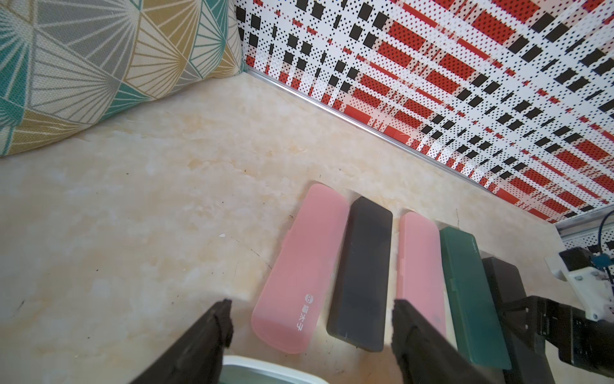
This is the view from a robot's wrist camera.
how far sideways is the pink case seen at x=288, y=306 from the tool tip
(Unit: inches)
Should be 1.0 inches to the left.

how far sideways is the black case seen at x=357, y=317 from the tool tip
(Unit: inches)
Should be 2.3 inches to the right.

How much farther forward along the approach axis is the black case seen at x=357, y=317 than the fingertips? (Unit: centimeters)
I'd say 10.7 centimeters.

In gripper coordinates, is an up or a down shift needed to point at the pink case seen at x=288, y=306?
The gripper should go down.

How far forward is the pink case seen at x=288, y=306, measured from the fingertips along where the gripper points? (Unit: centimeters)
The pink case seen at x=288, y=306 is 10.5 centimeters ahead.

